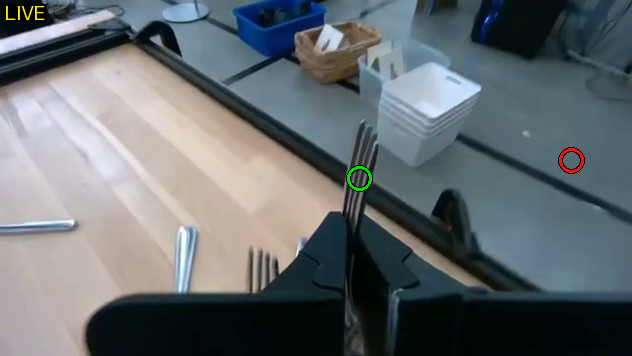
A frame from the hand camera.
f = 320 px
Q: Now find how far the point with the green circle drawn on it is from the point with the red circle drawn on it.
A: Roughly 76.9 in in a straight line.
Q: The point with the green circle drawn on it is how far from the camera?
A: Approximately 3.8 in.
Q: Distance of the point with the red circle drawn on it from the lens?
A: The camera is 62.5 in from the point with the red circle drawn on it.
